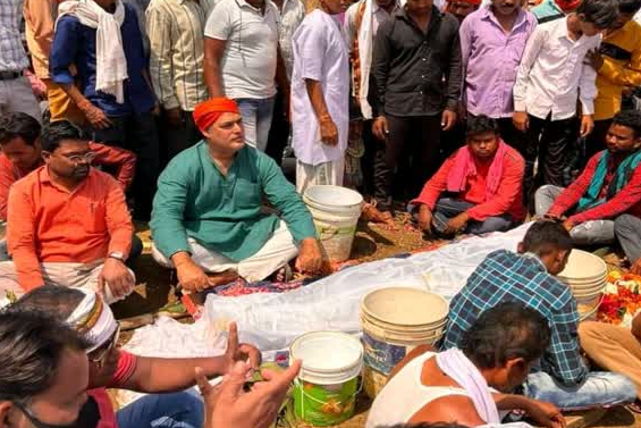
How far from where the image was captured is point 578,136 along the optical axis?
5.61 metres

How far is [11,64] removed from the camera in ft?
15.4

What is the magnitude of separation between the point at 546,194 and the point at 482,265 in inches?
103

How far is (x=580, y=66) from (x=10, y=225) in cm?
441

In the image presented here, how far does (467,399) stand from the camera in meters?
2.05

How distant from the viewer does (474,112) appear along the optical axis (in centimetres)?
553

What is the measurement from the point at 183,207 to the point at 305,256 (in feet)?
2.75

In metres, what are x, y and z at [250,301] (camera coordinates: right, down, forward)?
(-0.41, 0.51, 3.73)

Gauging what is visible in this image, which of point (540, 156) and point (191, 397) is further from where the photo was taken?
point (540, 156)

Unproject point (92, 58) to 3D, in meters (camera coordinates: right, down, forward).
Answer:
(-1.61, -1.10, 4.50)

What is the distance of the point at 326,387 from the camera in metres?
3.08

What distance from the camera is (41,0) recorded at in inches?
180

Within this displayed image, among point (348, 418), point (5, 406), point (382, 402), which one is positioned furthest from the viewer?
point (348, 418)

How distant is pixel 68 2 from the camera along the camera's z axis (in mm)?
4366

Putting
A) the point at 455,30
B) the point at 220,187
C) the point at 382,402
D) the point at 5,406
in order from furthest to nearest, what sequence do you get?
1. the point at 455,30
2. the point at 220,187
3. the point at 382,402
4. the point at 5,406

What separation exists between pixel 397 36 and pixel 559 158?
6.12 feet

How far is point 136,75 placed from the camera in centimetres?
471

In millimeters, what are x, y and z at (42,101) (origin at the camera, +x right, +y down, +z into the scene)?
(-2530, -1026, 5816)

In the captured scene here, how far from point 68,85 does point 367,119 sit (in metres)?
2.45

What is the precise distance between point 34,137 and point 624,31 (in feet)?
15.3

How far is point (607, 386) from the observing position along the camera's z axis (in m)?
3.15

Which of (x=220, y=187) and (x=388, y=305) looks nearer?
(x=388, y=305)

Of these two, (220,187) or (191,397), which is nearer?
(191,397)
